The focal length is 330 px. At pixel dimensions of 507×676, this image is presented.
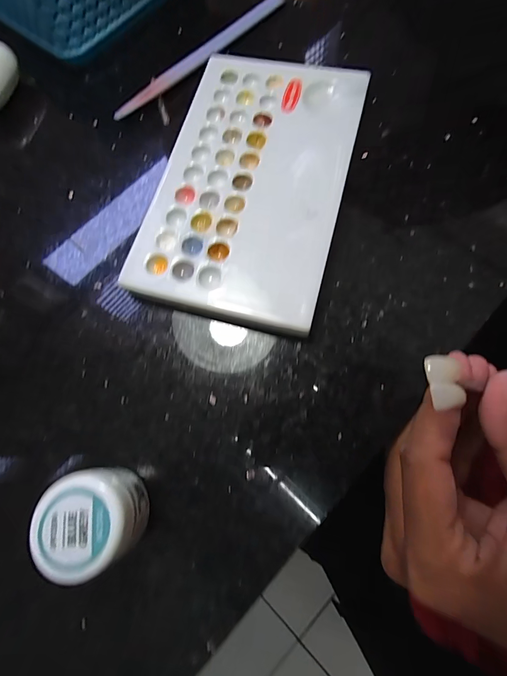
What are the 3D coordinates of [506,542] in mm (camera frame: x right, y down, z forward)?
(93, 75, 122)

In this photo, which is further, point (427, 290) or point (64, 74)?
point (64, 74)

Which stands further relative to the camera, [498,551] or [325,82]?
[325,82]

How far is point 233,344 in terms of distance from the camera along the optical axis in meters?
0.158

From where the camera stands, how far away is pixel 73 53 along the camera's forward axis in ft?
0.694

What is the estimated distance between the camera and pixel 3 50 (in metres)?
0.203

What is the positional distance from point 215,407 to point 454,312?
0.388 feet

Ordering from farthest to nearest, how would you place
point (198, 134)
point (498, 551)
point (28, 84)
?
point (28, 84) > point (198, 134) > point (498, 551)

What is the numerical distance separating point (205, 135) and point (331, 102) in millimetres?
70

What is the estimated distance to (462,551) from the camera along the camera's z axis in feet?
0.386

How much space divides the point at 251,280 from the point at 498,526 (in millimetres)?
139

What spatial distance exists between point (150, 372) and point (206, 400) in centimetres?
3.1

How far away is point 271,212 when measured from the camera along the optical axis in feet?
0.541

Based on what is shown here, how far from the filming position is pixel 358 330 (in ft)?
0.507

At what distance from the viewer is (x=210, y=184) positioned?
17.3 centimetres

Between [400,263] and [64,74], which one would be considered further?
[64,74]

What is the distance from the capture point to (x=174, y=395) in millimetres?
151

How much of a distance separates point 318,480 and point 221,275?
0.324 feet

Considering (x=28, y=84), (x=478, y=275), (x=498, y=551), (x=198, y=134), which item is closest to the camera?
(x=498, y=551)

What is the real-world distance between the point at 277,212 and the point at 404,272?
0.225 ft

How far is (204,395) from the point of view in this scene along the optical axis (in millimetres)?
151

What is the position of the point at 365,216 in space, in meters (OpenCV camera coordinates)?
(0.058, -0.063, 0.171)

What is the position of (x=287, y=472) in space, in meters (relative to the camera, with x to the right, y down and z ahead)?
(0.014, 0.056, 0.139)
